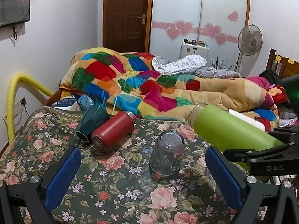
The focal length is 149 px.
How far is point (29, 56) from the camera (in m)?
1.015
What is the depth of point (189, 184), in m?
0.278
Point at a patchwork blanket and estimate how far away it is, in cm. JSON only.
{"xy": [143, 89], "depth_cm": 79.9}
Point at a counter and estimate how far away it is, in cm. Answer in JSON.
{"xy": [118, 191], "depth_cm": 26.1}
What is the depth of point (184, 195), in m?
0.255
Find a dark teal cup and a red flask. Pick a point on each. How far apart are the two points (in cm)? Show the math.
Dark teal cup: pixel (92, 120), depth ≈ 35.5 cm
Red flask: pixel (113, 130), depth ≈ 34.3 cm
Offset across the image ≈ 6.1 cm
Depth offset = 35.5 - 34.3 = 1.2 cm
Total distance = sqrt(offset across the image^2 + depth offset^2) = sqrt(6.1^2 + 1.2^2) = 6.2 cm
